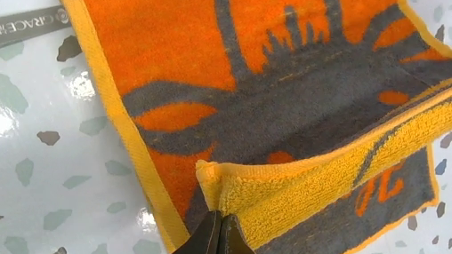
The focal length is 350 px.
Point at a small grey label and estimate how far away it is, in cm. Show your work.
Pixel: (7, 28)
Opposite edges: (8, 16), (15, 42)
Size in the image = sqrt((15 - 8)^2 + (42 - 16)^2) = 27 px
Actual size: about 1.3 cm
Depth = focal length * actual size / size in the image = 350 * 1.3 / 27 = 16.9 cm
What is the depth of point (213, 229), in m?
0.12
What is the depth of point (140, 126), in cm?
20.5
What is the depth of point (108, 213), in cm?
21.4
